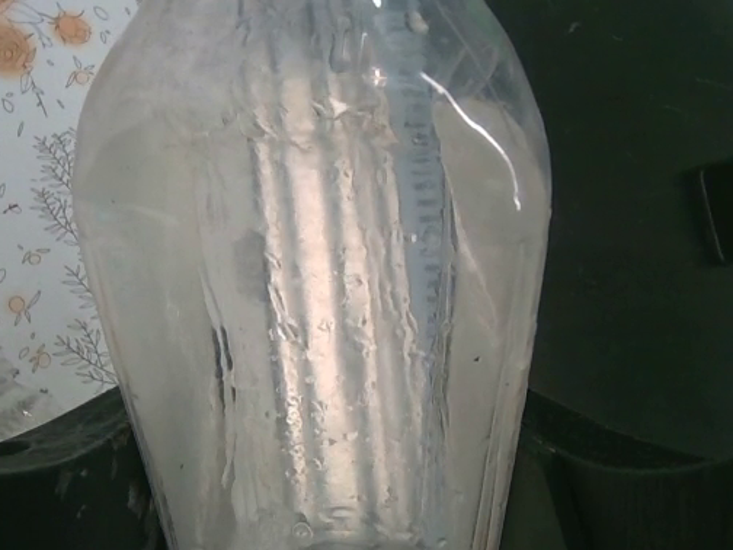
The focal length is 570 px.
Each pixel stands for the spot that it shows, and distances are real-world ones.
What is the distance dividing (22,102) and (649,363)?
1.489ft

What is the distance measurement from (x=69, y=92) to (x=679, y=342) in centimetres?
45.7

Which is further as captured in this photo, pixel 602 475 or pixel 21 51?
pixel 21 51

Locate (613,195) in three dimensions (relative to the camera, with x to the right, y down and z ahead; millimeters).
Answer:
(184, -59, 440)

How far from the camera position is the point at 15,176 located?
303 mm

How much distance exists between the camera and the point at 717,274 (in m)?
0.47

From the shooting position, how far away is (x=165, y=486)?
8.5 centimetres

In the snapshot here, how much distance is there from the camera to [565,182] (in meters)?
0.43

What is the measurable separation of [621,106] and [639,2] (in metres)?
0.09

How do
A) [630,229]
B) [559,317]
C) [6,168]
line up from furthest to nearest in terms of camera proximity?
1. [630,229]
2. [559,317]
3. [6,168]

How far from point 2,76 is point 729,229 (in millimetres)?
525

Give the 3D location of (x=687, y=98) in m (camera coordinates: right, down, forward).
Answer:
(0.257, -0.142, 0.474)

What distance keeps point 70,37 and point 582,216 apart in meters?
0.36

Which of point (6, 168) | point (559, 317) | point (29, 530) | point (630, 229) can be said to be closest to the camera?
point (29, 530)

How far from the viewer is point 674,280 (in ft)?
1.48

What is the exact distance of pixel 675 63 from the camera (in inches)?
18.65

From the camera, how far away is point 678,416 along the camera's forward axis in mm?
438

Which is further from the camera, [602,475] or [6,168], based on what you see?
[6,168]

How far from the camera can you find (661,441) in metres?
0.43

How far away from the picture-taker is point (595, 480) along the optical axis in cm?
6.4

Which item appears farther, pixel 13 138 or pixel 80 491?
pixel 13 138

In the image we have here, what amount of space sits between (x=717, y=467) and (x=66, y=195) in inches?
13.32

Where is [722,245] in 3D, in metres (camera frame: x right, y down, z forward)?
(0.278, -0.023, 0.465)
